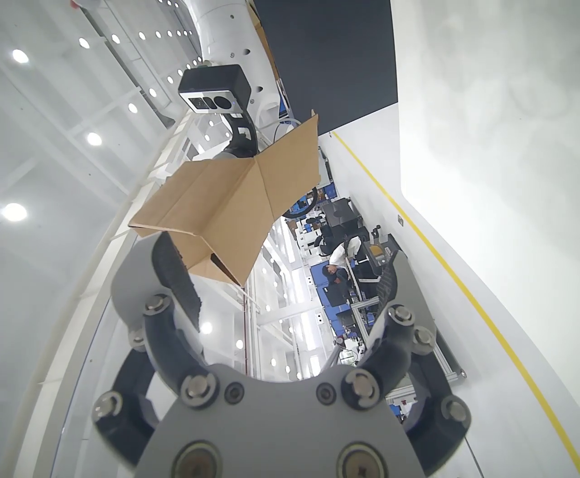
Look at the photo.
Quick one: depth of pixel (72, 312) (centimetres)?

The depth is 504.2 centimetres.

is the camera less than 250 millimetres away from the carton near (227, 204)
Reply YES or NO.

YES

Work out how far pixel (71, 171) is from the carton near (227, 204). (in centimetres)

The distance is about 929.8 centimetres.

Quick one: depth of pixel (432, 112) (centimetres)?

The camera is 42.3 centimetres from pixel (432, 112).

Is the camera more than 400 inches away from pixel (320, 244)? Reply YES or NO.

NO

